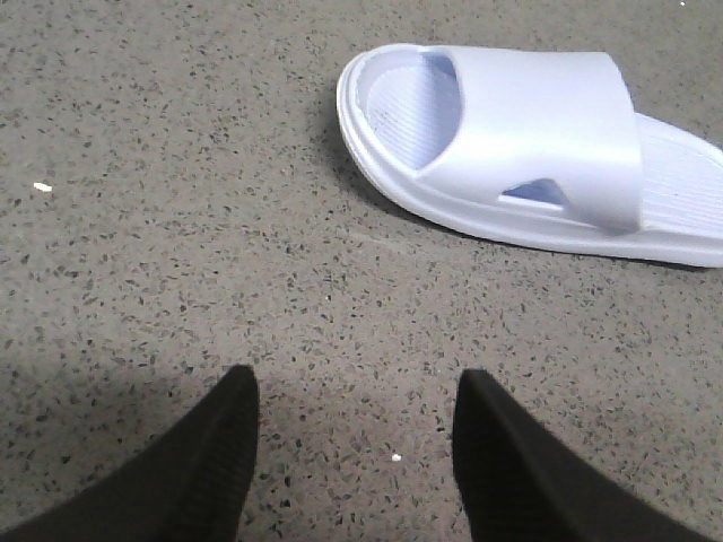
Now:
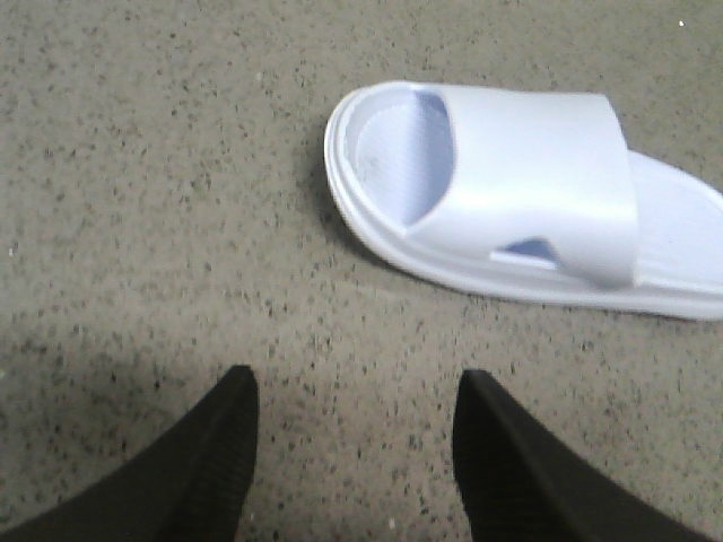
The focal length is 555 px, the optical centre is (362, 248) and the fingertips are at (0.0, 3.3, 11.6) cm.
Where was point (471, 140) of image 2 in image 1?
[479, 91]
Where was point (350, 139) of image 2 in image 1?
[361, 91]
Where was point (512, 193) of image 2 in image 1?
[519, 137]
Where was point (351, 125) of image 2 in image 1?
[362, 78]
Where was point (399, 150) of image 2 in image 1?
[408, 106]
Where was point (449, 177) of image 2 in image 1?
[457, 124]
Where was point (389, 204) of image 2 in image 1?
[400, 151]
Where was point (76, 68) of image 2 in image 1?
[99, 33]
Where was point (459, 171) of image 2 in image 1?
[467, 118]
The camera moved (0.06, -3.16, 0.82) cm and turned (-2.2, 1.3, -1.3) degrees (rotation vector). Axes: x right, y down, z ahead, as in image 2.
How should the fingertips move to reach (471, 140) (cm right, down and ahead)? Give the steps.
Same point in image 1: (479, 91)
Lens distortion: small
With the camera's turn undone = (479, 91) rotated by (2.2, -1.3, 1.3) degrees = (471, 71)
Shift in y = 71 - 140 = -69 px
Pixels from centre = 71 - 248 = -177 px
Depth = (focal length · move down - pixels from centre · move ahead) / shift = (555 · (-3.16) - (-177) · 0.82) / (-69) = (-1753.8 - (-145.14)) / (-69) = -1608.66 / (-69) = 23.3 cm
Right of the camera = (x - centre x) · depth / focal length = (471 - 362) · 23.3 / 555 = 4.6 cm
Down from the camera = (y - centre y) · depth / focal length = (140 - 248) · 23.3 / 555 = -4.5 cm
Offset = (right, down, depth) - fingertips = (4.6, -4.5, 23.3) - (0.0, 3.3, 11.6) = (4.6, -7.8, 11.7) cm
Between the fingers? no
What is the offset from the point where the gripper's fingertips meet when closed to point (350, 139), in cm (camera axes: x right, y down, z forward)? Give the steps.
Same point in image 1: (361, 91)
Lens distortion: small
With the camera's turn undone = (361, 91) rotated by (2.2, -1.3, 1.3) degrees = (352, 68)
Shift in y = 68 - 139 = -71 px
Pixels from centre = 68 - 248 = -180 px
Depth = (focal length · move down - pixels from centre · move ahead) / shift = (555 · (-3.16) - (-180) · 0.82) / (-71) = (-1753.8 - (-147.6)) / (-71) = -1606.2 / (-71) = 22.6 cm
Right of the camera = (x - centre x) · depth / focal length = (350 - 362) · 22.6 / 555 = -0.5 cm
Down from the camera = (y - centre y) · depth / focal length = (139 - 248) · 22.6 / 555 = -4.4 cm
Offset = (right, down, depth) - fingertips = (-0.5, -4.4, 22.6) - (0.0, 3.3, 11.6) = (-0.5, -7.7, 11.0) cm
Between the fingers? no
